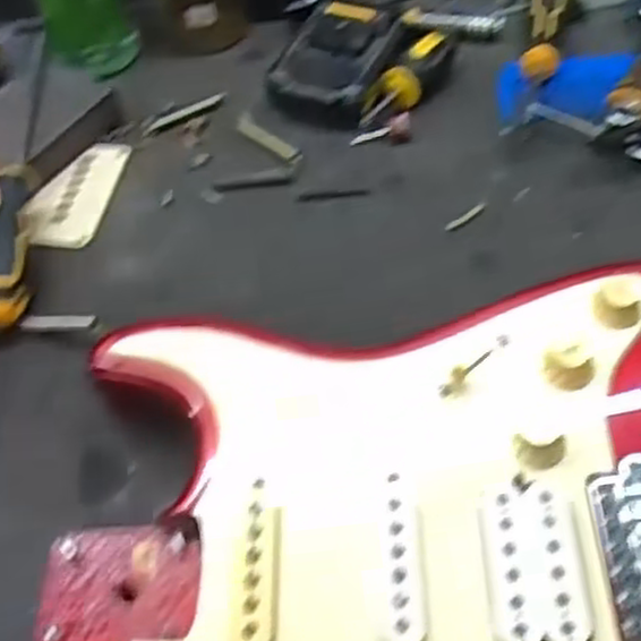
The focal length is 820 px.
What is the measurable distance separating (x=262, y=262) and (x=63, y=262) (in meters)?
0.127

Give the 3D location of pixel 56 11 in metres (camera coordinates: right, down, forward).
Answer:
(-0.193, -0.225, 0.592)

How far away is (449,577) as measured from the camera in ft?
1.099

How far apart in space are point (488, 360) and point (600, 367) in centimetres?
5.2

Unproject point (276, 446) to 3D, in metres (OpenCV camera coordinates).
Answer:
(-0.020, 0.059, 0.384)

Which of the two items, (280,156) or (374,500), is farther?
(280,156)

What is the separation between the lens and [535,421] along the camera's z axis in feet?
1.239

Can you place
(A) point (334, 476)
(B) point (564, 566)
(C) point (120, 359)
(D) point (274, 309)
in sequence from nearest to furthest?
(B) point (564, 566) < (A) point (334, 476) < (C) point (120, 359) < (D) point (274, 309)

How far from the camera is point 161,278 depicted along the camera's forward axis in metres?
0.501

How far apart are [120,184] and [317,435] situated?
26.1cm

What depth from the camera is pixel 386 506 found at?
0.355m

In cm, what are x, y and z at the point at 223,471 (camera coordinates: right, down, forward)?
(-4.4, 6.8, 37.5)

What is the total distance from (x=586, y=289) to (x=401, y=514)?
0.150 metres

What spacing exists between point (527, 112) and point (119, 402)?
32.3 centimetres

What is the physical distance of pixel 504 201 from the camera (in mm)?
518

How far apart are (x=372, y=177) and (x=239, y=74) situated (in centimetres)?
15.4

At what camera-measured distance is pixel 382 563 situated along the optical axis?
1.117ft

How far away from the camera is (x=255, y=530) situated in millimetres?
354

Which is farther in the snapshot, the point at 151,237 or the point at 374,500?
the point at 151,237

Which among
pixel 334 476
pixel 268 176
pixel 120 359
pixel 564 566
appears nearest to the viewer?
pixel 564 566

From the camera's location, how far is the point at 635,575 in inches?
13.08

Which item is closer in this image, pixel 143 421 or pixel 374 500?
pixel 374 500

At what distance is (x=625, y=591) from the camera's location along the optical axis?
0.331 meters
